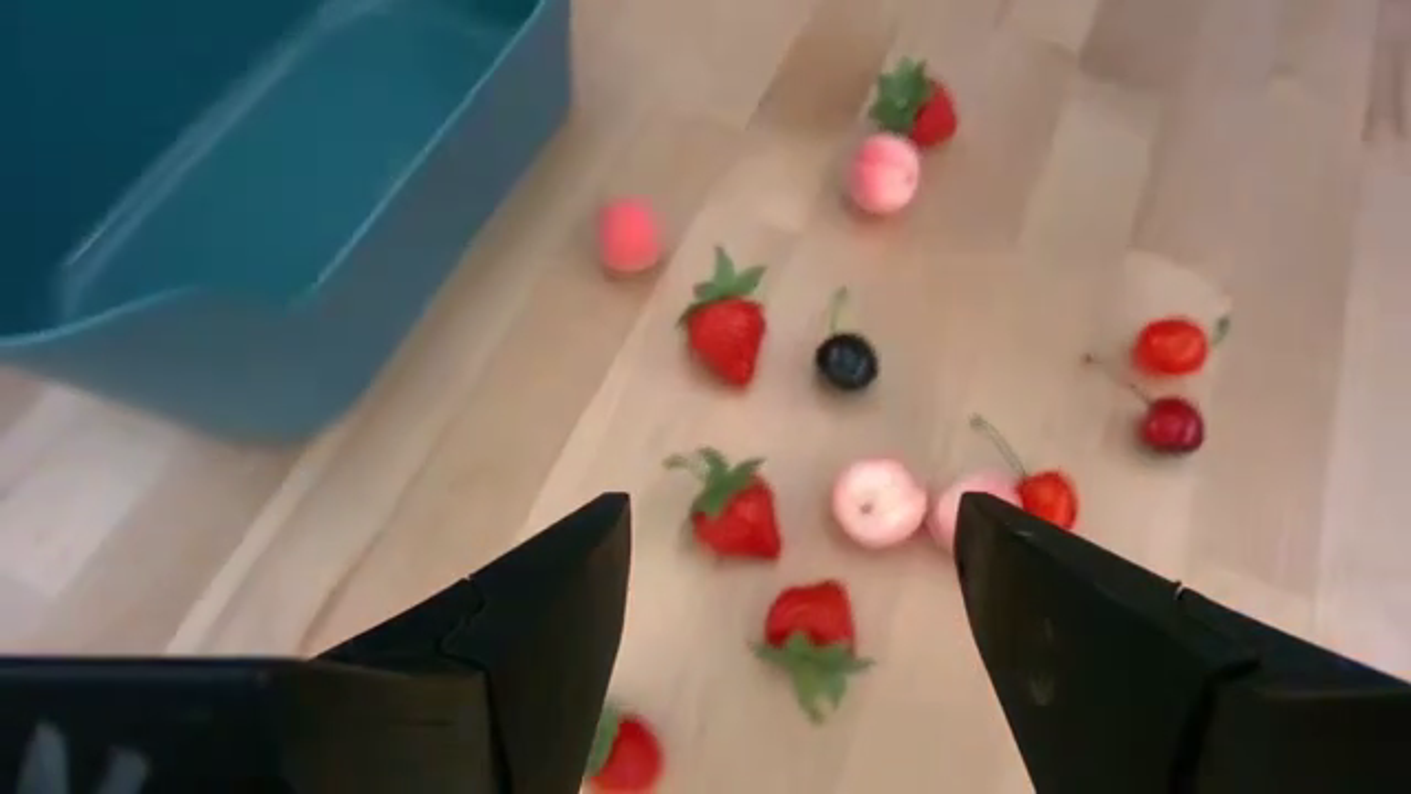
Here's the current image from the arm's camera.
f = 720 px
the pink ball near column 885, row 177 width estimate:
1.2 in
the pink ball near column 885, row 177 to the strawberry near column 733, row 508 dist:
6.6 in
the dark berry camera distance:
11.1 in
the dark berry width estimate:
0.9 in
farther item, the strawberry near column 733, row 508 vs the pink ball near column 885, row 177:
The pink ball
